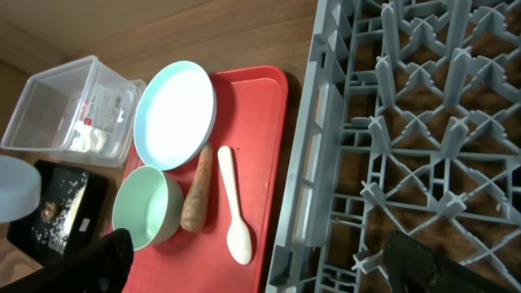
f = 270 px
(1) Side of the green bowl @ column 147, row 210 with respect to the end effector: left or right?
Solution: Left
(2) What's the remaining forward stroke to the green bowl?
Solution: Approximately 10.3 inches
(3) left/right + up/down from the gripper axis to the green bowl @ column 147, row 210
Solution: 6.9 inches to the left, 7.7 inches down
